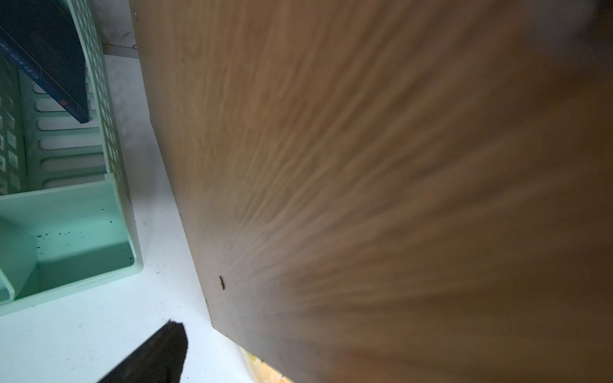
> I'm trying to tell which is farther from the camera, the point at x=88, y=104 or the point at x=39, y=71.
The point at x=88, y=104
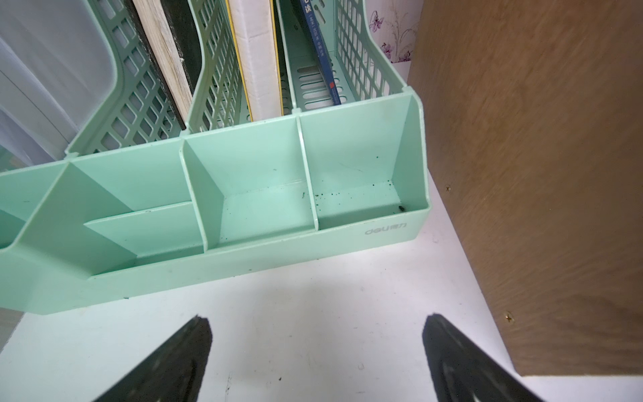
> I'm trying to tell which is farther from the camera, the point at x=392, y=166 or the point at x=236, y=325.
The point at x=392, y=166
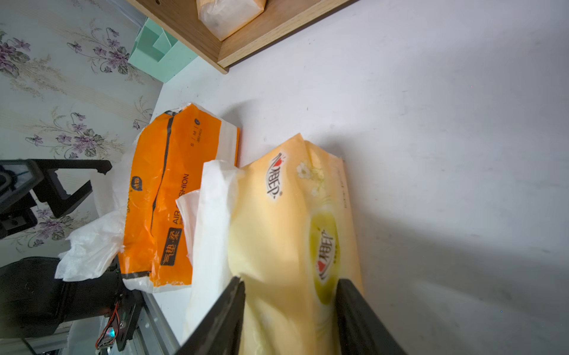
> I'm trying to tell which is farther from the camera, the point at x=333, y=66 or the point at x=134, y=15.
The point at x=134, y=15
